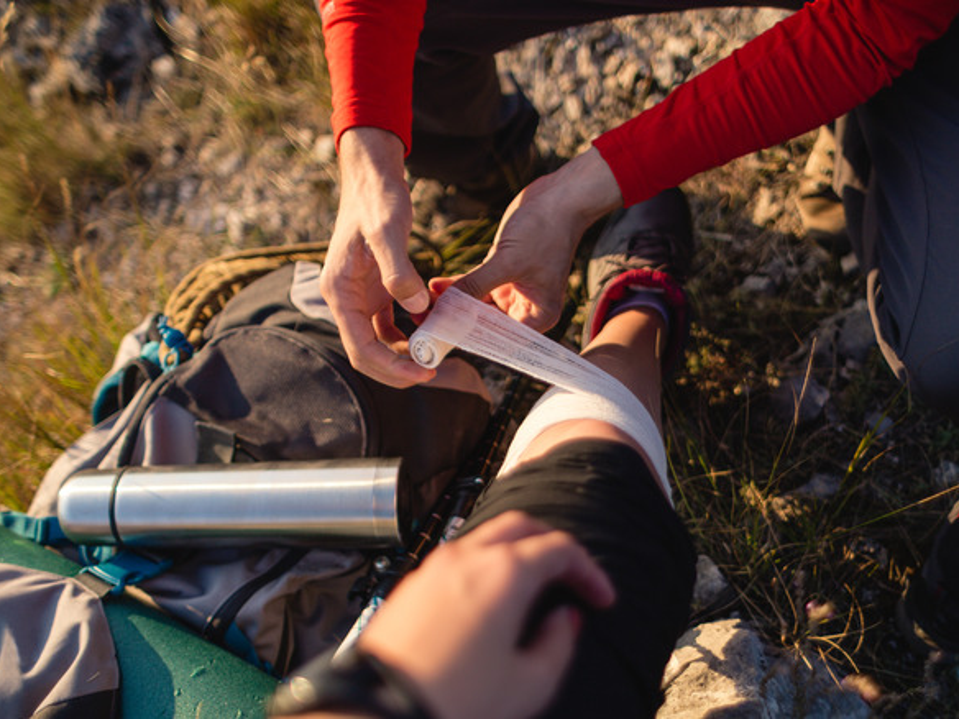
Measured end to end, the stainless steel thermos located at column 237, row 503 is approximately 10.3 inches.
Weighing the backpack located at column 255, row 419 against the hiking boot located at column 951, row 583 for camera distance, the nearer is the hiking boot.
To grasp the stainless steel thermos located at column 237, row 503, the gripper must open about 2.3 inches.
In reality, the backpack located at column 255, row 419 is 11.2 inches wide.
